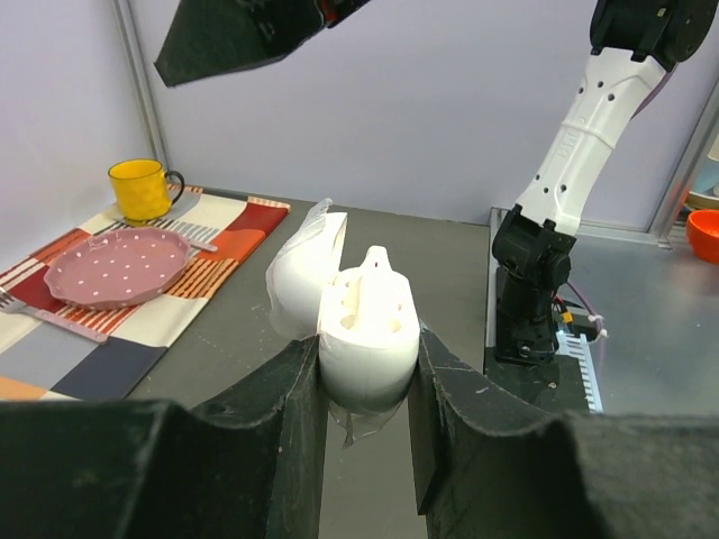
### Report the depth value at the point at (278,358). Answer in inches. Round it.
4 inches.

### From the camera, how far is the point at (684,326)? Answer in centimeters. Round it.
60 centimeters.

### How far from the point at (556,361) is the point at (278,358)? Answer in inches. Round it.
20 inches.

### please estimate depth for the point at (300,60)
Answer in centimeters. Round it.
79 centimeters.

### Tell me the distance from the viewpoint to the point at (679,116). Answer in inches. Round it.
27 inches.

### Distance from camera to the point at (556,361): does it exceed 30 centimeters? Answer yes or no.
Yes.

